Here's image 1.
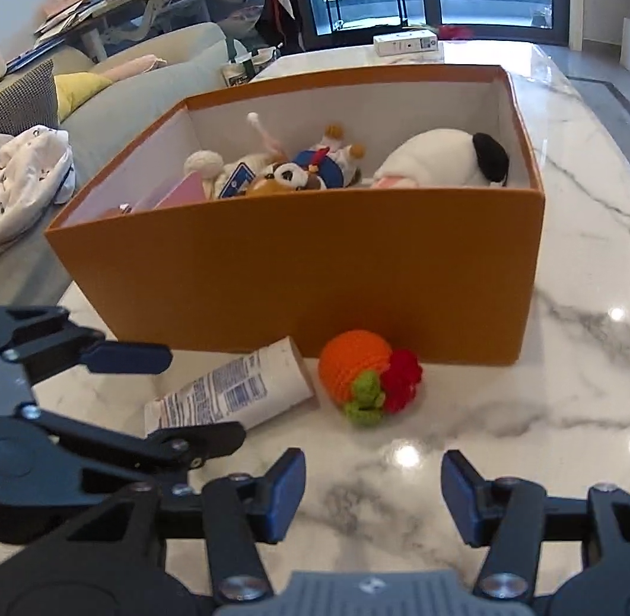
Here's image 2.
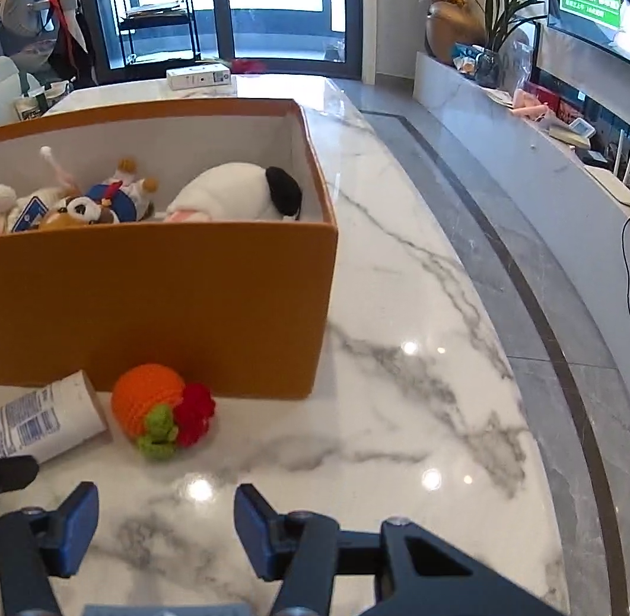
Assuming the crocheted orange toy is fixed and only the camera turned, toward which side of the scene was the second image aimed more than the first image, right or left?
right
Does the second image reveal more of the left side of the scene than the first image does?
no
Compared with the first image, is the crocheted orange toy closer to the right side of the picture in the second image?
no
